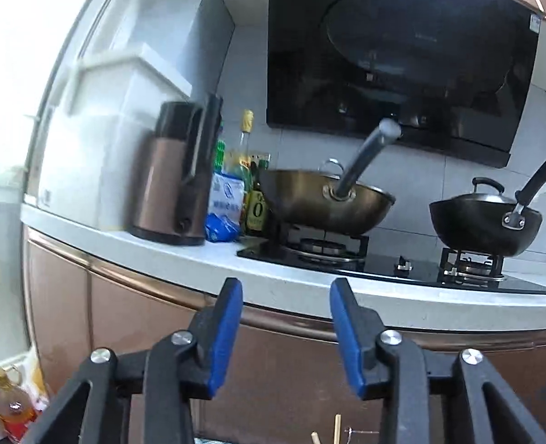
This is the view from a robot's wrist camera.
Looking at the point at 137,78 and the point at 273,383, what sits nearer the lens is the point at 273,383.
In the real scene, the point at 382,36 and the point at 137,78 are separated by 23.8 in, point to point.
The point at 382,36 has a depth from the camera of 22.7 in.
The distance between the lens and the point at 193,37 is 28.8 in.
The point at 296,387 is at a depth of 14.7 in.
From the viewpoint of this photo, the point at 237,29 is 39.3 in away.
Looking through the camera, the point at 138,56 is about 17.2 in away.
